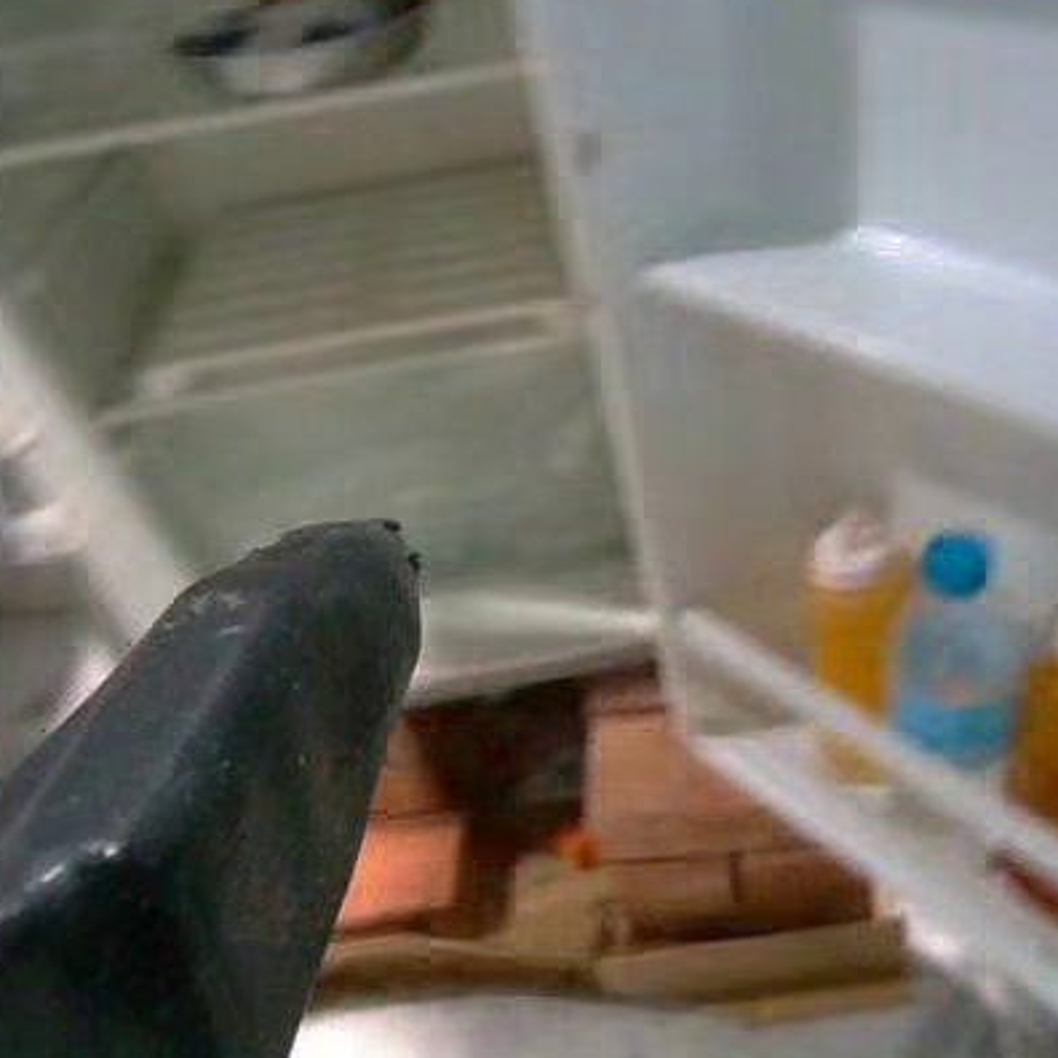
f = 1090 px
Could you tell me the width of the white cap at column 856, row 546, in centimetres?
4.2 cm.

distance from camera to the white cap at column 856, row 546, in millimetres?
534 mm.

